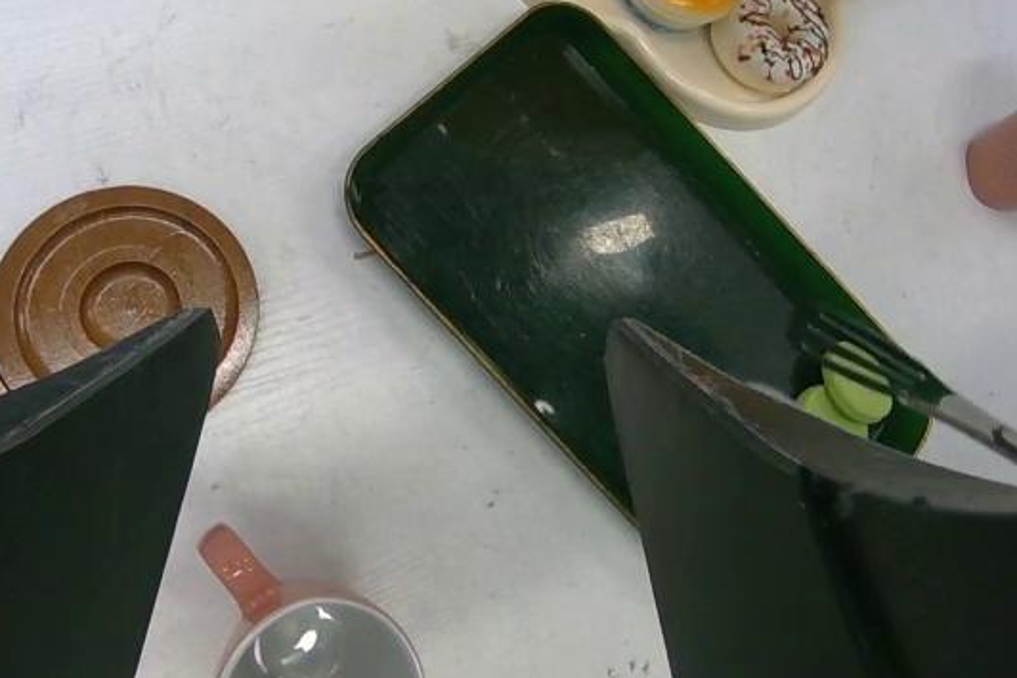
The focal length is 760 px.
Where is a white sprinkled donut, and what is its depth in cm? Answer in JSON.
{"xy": [771, 41], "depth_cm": 41.8}
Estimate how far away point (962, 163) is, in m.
0.487
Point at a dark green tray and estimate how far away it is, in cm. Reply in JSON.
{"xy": [545, 197], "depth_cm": 39.4}
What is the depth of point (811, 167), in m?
0.451
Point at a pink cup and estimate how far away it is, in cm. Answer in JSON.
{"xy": [308, 638], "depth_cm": 28.5}
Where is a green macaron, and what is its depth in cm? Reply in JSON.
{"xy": [861, 403], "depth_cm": 39.5}
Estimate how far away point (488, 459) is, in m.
0.355
